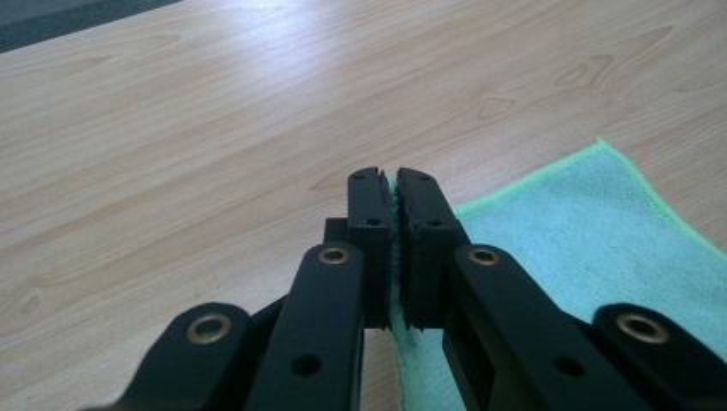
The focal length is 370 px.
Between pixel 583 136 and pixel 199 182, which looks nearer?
pixel 199 182

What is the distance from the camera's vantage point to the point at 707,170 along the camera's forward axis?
0.241m

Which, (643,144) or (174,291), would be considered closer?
(174,291)

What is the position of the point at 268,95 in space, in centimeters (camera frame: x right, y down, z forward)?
(-6.6, -7.7, 25.8)

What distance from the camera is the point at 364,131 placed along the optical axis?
246 mm

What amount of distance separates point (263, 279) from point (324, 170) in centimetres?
7.6

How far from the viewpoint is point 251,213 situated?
0.710 ft

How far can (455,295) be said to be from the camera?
0.078 meters

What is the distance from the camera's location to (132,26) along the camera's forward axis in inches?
11.25

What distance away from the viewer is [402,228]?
0.100m

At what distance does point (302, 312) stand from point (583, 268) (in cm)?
19.6

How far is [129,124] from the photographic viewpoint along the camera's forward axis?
0.243 metres

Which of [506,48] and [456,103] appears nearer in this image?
[456,103]

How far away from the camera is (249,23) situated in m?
0.292

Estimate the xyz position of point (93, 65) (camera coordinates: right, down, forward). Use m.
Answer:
(-0.195, -0.101, 0.266)

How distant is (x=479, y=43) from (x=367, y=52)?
0.088 metres

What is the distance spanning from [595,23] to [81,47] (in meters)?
0.404
